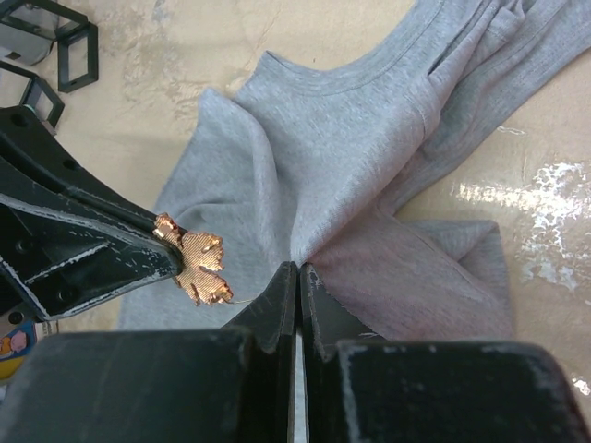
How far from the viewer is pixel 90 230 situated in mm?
162

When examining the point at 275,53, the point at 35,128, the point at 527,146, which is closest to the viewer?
the point at 35,128

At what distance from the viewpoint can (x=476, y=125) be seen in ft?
0.767

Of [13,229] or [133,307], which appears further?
[133,307]

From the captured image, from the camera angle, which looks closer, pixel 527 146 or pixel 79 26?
pixel 527 146

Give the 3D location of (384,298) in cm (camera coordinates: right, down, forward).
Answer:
(4.0, 3.5, 17.8)

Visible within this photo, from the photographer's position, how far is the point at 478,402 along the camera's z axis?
0.098ft

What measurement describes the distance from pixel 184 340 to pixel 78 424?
0.033 feet

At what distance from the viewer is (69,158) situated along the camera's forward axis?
0.185 metres

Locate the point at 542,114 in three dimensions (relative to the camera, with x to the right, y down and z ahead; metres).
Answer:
(0.147, -0.069, 0.221)

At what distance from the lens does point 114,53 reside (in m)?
0.422

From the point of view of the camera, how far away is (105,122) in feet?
1.394

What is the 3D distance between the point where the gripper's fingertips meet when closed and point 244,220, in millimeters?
177

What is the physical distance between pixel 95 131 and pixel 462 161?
16.20 inches

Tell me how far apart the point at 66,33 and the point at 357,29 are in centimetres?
38.3

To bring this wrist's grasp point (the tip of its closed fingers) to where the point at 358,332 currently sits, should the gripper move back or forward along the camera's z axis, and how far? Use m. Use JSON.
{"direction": "back", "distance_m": 0.115}

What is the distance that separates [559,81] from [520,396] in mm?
253

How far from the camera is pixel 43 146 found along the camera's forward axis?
18.0cm

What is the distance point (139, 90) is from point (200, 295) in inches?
12.93

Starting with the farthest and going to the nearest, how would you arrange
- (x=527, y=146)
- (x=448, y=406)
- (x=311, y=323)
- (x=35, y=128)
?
(x=527, y=146), (x=35, y=128), (x=311, y=323), (x=448, y=406)

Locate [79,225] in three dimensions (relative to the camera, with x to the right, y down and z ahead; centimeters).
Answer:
(-10.0, -0.1, 16.2)

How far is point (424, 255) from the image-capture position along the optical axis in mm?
220

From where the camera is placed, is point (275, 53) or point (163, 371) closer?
point (163, 371)

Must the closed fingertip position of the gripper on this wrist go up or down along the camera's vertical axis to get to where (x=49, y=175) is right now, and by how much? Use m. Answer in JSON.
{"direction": "up", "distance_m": 0.042}

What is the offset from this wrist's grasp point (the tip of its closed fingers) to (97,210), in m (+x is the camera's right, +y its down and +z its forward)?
(-0.092, -0.025, 0.015)

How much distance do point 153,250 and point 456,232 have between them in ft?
0.589

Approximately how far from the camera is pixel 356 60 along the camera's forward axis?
0.278 metres
